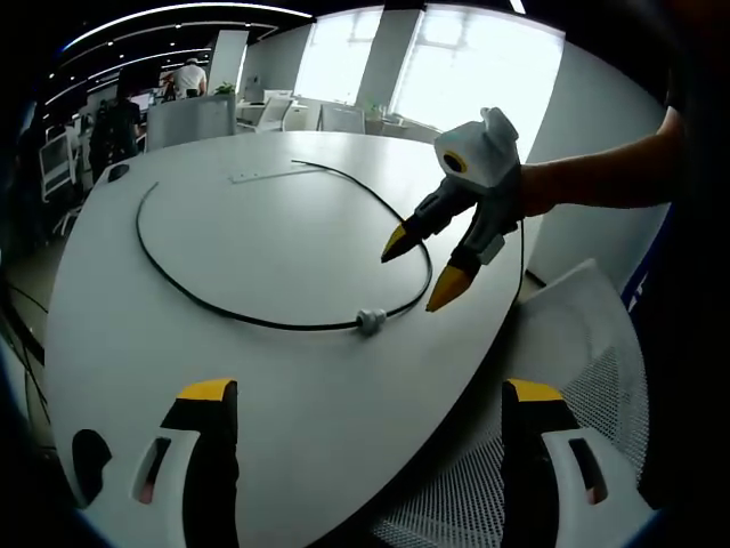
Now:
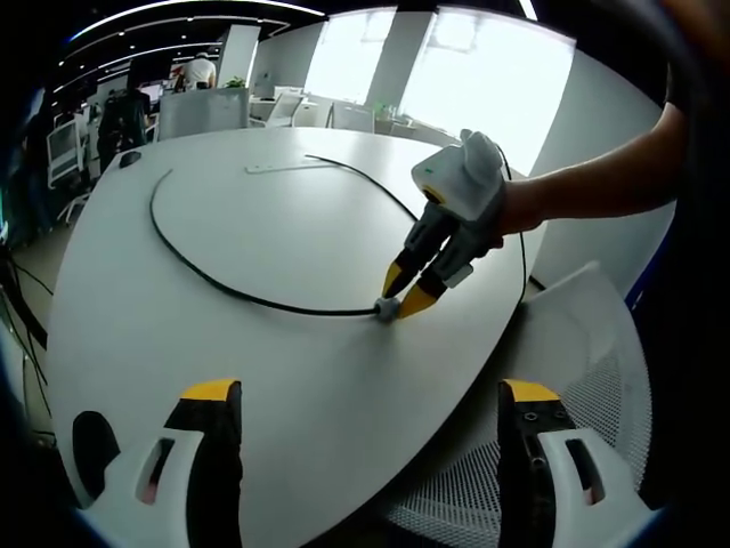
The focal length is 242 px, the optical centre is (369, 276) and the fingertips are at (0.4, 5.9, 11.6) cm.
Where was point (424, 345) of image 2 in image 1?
[411, 354]
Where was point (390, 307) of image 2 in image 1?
[372, 319]
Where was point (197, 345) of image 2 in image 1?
[184, 363]
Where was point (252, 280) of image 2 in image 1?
[235, 296]
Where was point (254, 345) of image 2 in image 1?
[238, 362]
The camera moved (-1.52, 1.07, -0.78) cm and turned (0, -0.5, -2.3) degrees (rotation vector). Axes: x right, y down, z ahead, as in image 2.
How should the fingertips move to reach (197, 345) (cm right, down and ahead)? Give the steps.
Match in image 1: (184, 363)
Lens distortion: too large to triangulate
Estimated depth ≈ 17.8 cm
Right of the camera ≈ -16.1 cm
Down from the camera ≈ 6.4 cm
From the fingertips = (right, down, depth) − fingertips = (-16.1, 6.4, 17.8) − (0.4, 5.9, 11.6) = (-16.5, 0.5, 6.2) cm
Between the fingers? no
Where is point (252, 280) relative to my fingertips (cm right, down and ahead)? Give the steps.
Match in image 1: (235, 296)
Lens distortion: too large to triangulate
Estimated depth ≈ 25.7 cm
Right of the camera ≈ -13.5 cm
Down from the camera ≈ 0.4 cm
From the fingertips = (right, down, depth) − fingertips = (-13.5, 0.4, 25.7) − (0.4, 5.9, 11.6) = (-13.9, -5.5, 14.1) cm
Between the fingers? no
